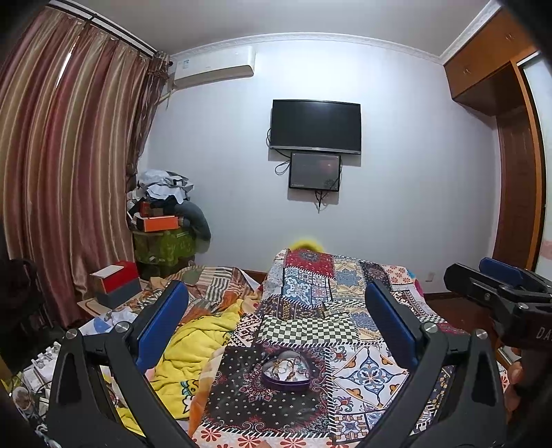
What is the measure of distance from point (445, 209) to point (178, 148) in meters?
2.60

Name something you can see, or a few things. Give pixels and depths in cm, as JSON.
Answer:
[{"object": "purple heart-shaped tin", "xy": [285, 369], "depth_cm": 35.9}]

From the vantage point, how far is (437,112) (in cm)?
136.5

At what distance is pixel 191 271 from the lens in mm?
1217

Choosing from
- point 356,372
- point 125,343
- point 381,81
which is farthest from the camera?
point 381,81

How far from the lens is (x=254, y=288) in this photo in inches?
46.55

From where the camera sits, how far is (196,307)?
0.85 meters

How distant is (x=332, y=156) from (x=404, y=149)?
0.68m

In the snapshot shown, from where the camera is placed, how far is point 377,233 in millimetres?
1651

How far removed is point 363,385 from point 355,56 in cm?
225.8

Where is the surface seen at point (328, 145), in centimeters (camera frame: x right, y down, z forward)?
(40.8, -59.7, 154.9)

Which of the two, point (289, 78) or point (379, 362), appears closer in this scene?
point (379, 362)

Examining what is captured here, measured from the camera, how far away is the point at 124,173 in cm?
150.7

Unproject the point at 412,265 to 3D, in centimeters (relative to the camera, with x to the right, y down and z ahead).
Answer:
(124.7, 40.0, 163.4)

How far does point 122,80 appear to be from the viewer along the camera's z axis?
1233mm

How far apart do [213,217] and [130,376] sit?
1.89m

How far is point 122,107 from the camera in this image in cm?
133.6

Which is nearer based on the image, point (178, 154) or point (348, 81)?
point (348, 81)
